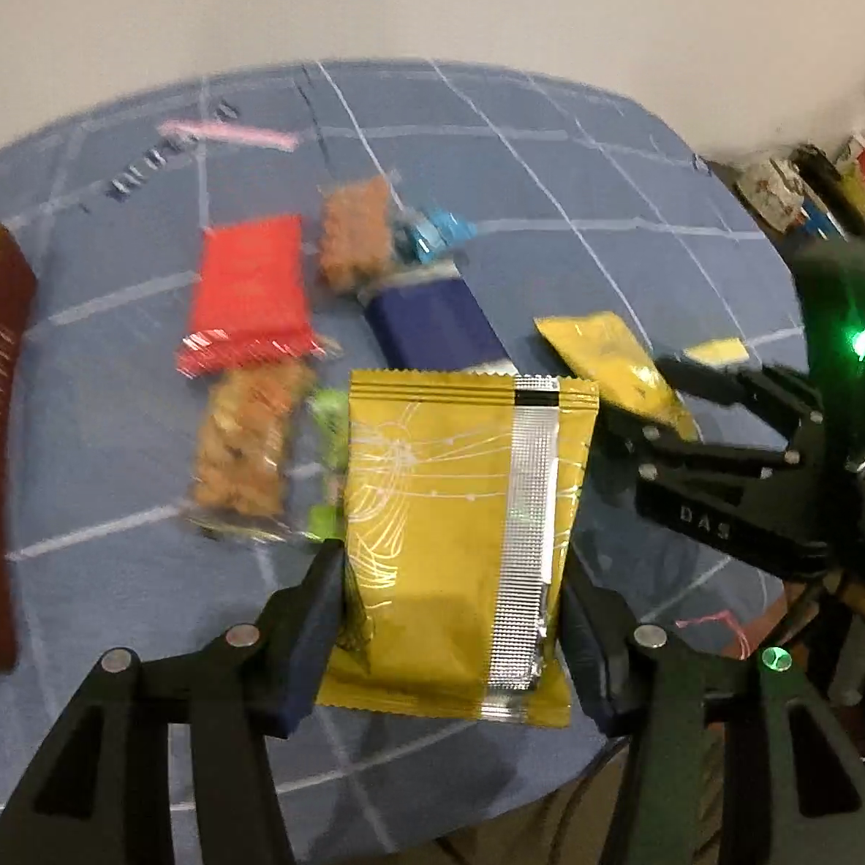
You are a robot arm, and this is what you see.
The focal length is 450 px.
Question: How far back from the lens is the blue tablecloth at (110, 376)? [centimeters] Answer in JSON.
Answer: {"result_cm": 17.8}

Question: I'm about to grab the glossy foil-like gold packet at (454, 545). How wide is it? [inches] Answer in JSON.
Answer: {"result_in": 2.1}

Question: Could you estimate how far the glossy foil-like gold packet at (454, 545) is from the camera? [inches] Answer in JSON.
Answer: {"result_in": 4.0}

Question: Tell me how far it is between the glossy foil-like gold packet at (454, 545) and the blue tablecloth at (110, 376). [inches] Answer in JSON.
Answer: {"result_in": 7.6}

